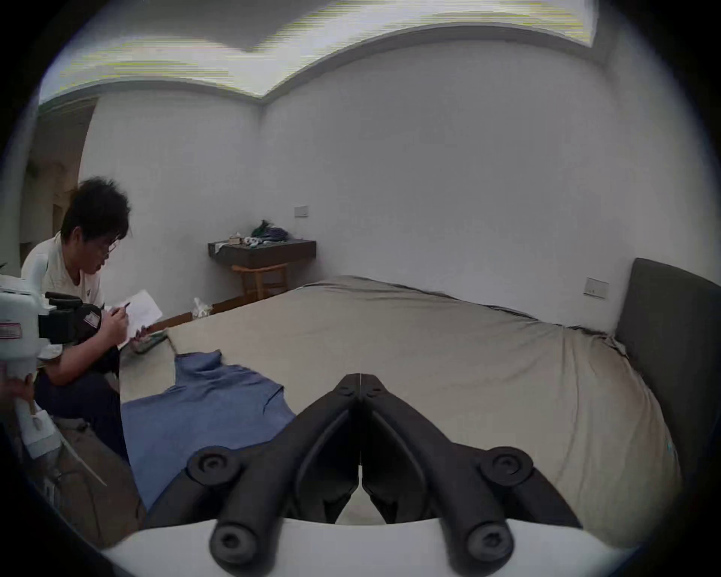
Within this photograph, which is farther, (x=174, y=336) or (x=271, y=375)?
(x=174, y=336)

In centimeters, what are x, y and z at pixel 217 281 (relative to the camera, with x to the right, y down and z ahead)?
(-147.5, -8.0, 190.1)

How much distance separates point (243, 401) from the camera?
1.388 feet

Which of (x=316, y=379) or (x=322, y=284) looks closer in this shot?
(x=316, y=379)

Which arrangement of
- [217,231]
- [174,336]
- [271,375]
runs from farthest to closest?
1. [217,231]
2. [174,336]
3. [271,375]

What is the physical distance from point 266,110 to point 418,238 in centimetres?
223.1

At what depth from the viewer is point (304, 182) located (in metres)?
1.63

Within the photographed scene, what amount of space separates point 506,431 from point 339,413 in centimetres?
51.9

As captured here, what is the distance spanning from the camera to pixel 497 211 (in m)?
0.96

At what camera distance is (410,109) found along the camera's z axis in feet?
3.38

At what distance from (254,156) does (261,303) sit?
1.86m

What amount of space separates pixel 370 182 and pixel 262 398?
4.474 ft

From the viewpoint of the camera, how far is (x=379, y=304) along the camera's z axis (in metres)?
1.09

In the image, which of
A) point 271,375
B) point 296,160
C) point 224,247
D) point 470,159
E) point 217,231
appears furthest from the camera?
point 217,231

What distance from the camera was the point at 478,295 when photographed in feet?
3.73

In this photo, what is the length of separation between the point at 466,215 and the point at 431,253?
0.32 meters

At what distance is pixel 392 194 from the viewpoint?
127.4 centimetres

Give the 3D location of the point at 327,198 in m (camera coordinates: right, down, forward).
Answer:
(-0.253, -0.706, 1.550)

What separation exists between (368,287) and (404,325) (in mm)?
524

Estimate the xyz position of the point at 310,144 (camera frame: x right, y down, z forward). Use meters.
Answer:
(-0.421, -1.220, 1.505)

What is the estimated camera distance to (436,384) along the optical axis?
53.1cm

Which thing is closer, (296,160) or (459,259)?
(459,259)

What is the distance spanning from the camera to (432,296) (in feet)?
4.09
